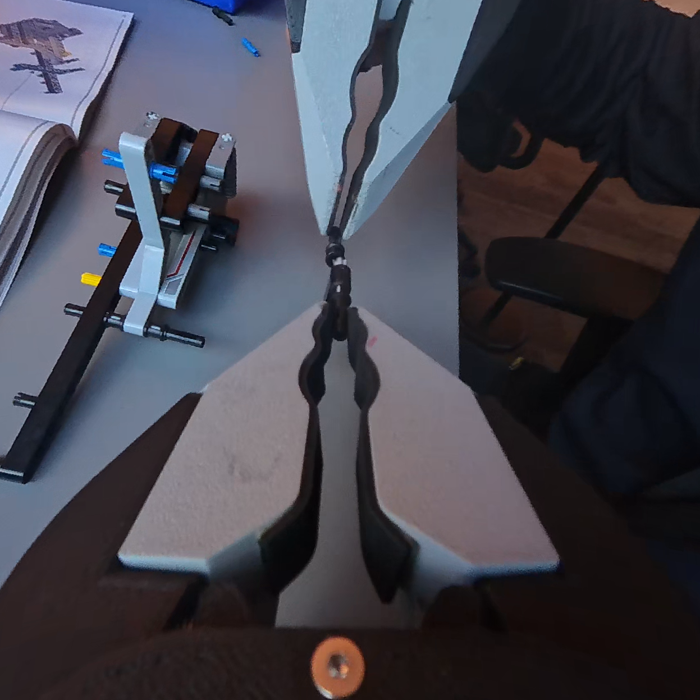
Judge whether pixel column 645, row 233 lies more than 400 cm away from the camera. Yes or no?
no
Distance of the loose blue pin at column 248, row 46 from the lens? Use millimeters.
Maybe 392 mm.
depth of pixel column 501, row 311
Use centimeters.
About 142.7 cm.
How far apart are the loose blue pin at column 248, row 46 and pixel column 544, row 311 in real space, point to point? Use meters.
Just about 1.327 m.
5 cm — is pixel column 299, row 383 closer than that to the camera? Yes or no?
no
